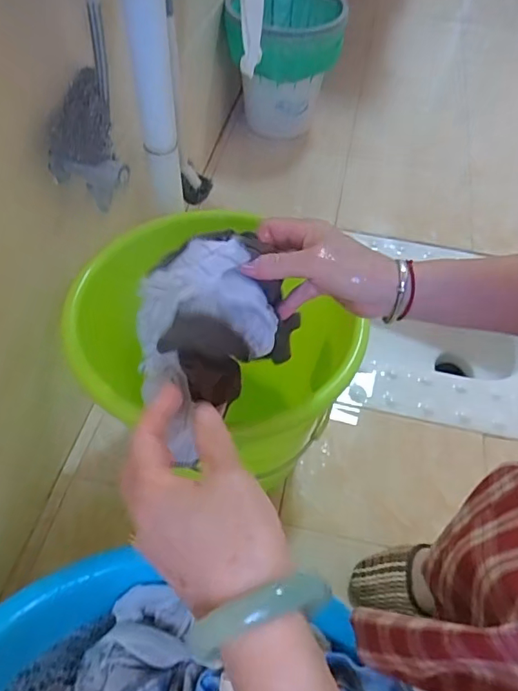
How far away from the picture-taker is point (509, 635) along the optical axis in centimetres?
23.5

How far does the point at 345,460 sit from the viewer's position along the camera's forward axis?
75.6 cm

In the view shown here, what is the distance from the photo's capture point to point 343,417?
2.586ft

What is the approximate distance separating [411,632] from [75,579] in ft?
1.154

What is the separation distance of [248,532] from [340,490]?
1.745 ft

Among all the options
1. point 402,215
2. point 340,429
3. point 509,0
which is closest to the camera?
point 340,429

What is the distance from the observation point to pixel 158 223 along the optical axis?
602mm

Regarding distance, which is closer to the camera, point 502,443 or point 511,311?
point 511,311

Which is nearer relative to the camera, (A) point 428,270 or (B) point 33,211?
(A) point 428,270

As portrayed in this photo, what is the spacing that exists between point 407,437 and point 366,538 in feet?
0.585

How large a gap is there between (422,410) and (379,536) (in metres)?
0.229

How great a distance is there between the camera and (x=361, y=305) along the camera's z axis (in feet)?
1.276

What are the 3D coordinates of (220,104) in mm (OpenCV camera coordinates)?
(-89, -559, 1146)

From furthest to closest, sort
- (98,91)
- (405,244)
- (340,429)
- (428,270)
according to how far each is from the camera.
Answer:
(405,244) → (340,429) → (98,91) → (428,270)

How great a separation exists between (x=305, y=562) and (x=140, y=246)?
46.8 centimetres

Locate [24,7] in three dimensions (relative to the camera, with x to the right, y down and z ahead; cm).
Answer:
(-23.7, -34.2, 50.5)

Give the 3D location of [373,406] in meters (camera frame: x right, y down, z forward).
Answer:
(0.188, 0.100, 0.812)

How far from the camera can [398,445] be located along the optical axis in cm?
78.0

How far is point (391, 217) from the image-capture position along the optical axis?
115.7 centimetres

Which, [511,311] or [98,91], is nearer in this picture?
[511,311]

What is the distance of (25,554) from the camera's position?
66.2 cm

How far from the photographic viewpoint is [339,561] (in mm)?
682

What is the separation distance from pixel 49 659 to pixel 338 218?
913 millimetres
